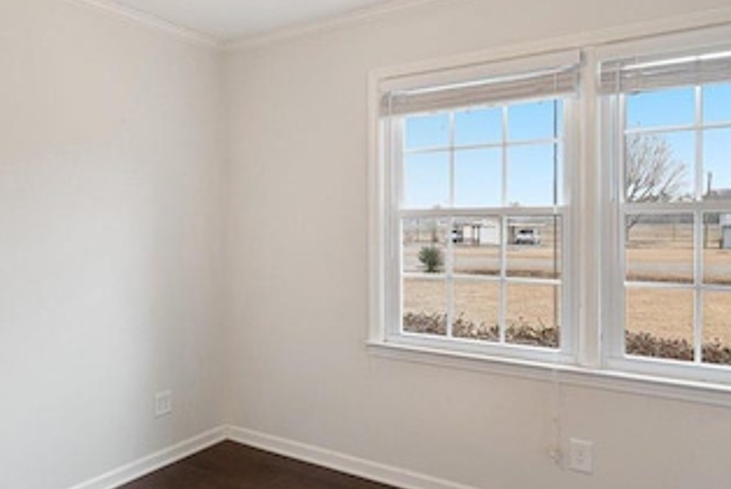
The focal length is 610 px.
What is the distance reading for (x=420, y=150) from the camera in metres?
3.33

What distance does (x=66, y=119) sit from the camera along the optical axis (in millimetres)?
2701

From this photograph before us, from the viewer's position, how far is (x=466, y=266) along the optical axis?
10.6 feet

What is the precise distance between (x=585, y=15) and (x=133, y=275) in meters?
2.49

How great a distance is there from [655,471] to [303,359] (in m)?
1.69

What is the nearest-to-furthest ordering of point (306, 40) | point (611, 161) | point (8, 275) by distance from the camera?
point (8, 275)
point (611, 161)
point (306, 40)

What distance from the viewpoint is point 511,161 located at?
3133 millimetres

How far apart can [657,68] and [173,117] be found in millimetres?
2346

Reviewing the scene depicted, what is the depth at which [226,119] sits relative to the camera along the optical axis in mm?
3749

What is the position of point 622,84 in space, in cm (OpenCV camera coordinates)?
(103, -68, 284)

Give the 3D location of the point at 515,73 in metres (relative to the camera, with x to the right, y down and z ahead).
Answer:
(0.65, -0.80, 3.00)

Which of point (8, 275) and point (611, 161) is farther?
point (611, 161)

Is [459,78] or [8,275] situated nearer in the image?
[8,275]

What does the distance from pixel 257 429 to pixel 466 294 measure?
1525mm

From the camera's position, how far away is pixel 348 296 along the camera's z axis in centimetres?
342

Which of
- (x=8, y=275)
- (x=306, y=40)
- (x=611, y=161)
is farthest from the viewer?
(x=306, y=40)

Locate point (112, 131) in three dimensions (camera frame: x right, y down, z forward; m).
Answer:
(-1.33, -0.59, 2.96)

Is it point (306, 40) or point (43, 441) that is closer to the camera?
point (43, 441)

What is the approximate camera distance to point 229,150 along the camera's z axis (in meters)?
3.75

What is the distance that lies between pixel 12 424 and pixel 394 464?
6.31 ft

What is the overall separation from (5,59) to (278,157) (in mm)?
1610

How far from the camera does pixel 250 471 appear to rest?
3326 mm

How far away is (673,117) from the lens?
2844 mm
